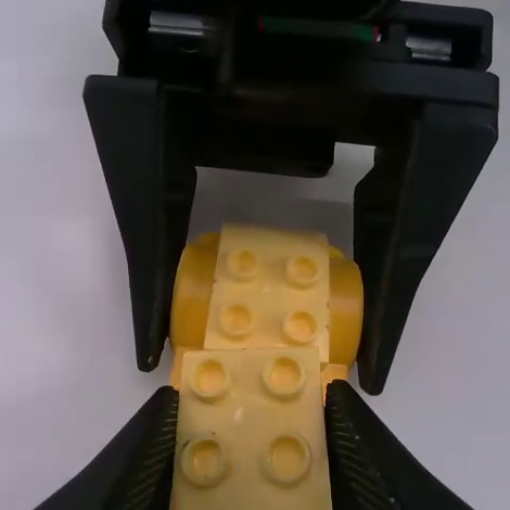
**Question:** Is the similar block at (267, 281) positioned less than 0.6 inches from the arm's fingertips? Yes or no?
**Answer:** no

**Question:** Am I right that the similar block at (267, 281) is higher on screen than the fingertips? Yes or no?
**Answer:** yes

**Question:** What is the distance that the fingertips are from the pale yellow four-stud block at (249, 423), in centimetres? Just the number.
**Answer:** 0.5

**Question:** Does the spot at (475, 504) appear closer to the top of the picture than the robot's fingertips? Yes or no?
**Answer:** no

